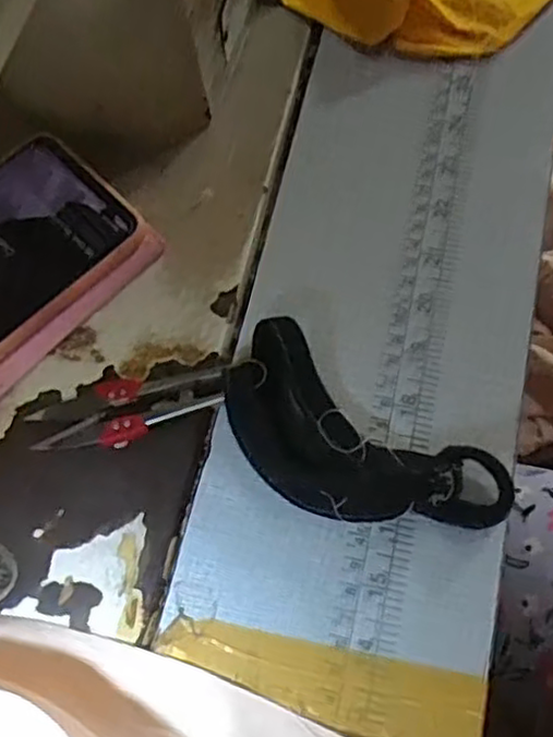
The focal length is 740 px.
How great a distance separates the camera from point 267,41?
1.294 feet

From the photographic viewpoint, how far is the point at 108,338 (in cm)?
33.1

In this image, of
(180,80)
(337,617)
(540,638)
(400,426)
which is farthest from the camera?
(540,638)

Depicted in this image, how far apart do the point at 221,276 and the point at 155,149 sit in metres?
0.08

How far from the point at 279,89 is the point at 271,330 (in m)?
0.15

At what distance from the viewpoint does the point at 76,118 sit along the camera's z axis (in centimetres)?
34.7

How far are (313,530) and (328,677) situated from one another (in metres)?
0.06

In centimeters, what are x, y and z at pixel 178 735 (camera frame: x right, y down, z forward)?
(-3.6, 13.4, 26.4)

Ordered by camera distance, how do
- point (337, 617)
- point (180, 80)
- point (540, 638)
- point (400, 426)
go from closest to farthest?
point (337, 617)
point (400, 426)
point (180, 80)
point (540, 638)

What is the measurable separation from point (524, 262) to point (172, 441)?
18.1cm

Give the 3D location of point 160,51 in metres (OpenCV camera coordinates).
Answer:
(-0.051, -0.140, 0.327)

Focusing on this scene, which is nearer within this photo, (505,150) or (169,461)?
(169,461)

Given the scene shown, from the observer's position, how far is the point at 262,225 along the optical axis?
0.35 m

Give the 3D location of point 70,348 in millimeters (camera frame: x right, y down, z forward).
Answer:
(-93, -9, 330)

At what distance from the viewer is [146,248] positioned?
1.114ft

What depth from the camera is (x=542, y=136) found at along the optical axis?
14.89 inches

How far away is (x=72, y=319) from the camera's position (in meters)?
0.33

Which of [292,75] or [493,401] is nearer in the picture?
[493,401]

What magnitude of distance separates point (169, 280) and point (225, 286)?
0.03 m

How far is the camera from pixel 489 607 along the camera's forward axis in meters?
0.28

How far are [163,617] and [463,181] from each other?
242 mm

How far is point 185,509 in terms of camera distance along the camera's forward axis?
30.4 cm
